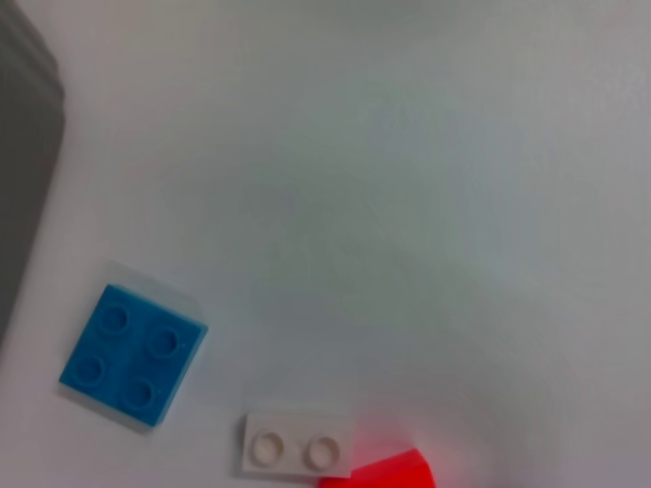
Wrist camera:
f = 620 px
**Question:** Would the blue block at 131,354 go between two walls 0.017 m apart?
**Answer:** No

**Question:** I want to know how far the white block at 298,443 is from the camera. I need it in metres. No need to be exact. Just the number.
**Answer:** 0.18

